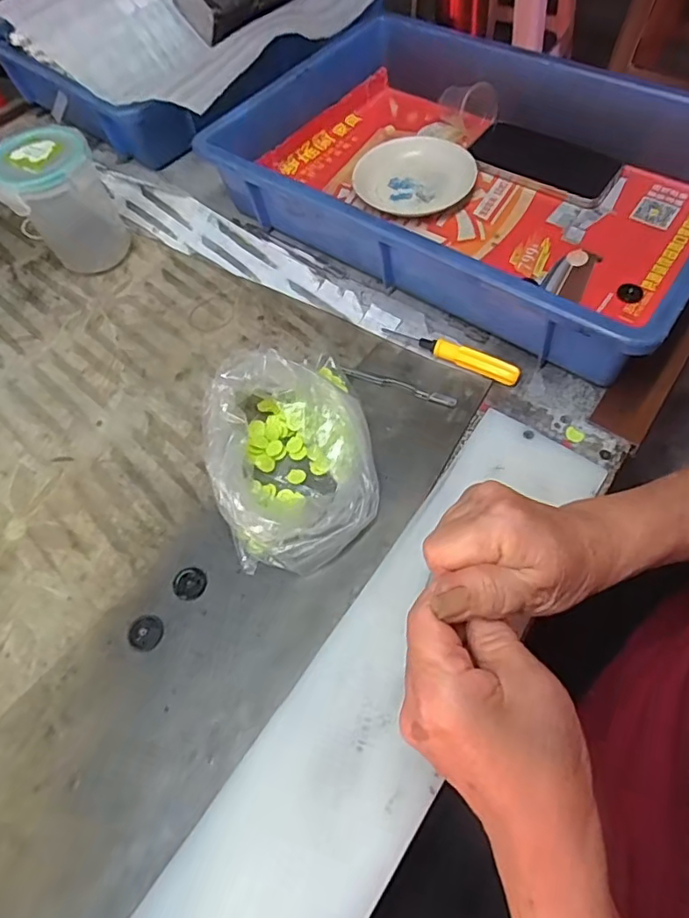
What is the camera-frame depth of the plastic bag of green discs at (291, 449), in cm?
38.0
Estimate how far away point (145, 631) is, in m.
0.35
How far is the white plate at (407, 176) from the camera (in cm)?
57.0
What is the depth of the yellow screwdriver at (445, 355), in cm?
45.0
